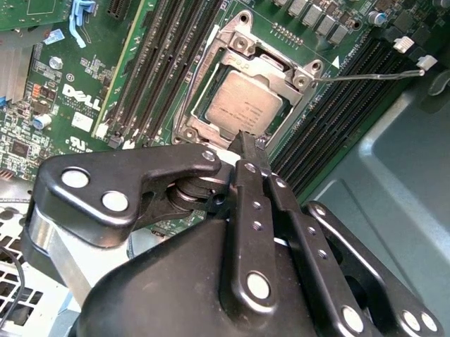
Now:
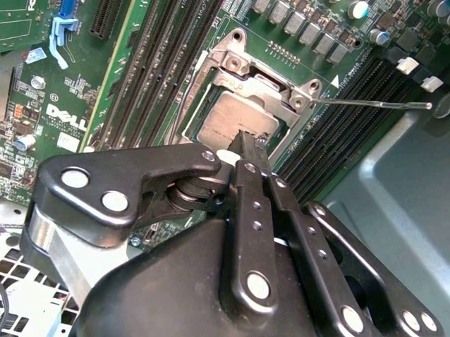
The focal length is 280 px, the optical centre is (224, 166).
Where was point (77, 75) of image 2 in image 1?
[92, 56]
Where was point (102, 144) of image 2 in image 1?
[115, 123]
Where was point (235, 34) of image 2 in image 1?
[242, 16]
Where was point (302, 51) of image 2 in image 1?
[304, 32]
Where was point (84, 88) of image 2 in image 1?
[99, 68]
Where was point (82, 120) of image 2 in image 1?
[96, 100]
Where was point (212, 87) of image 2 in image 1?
[220, 67]
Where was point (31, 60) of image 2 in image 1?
[50, 42]
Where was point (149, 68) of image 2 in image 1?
[161, 49]
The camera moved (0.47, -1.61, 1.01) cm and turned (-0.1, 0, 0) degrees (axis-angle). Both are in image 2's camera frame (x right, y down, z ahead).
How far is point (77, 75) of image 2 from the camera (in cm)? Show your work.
Same point in image 1: (92, 56)
Lens distortion: small
With the camera's turn undone = (92, 56) rotated by (0.1, 0, 0) degrees = (92, 55)
Disparity in y = 55 - 75 = -20 px
Pixels from centre = 55 - 166 = -111 px
Depth = (focal length × move down - pixels from centre × move ahead) / disparity = (280 × (-1.61) - (-111) × 1.01) / (-20) = (-450.8 - (-112.11)) / (-20) = -338.69 / (-20) = 16.9 cm
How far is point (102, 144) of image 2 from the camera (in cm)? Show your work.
Same point in image 1: (115, 123)
Lens distortion: small
With the camera's turn undone = (115, 123) rotated by (0.1, 0, 0) degrees = (115, 122)
Disparity in y = 122 - 144 = -22 px
Pixels from centre = 122 - 166 = -44 px
Depth = (focal length × move down - pixels from centre × move ahead) / disparity = (280 × (-1.61) - (-44) × 1.01) / (-22) = (-450.8 - (-44.44)) / (-22) = -406.36 / (-22) = 18.5 cm
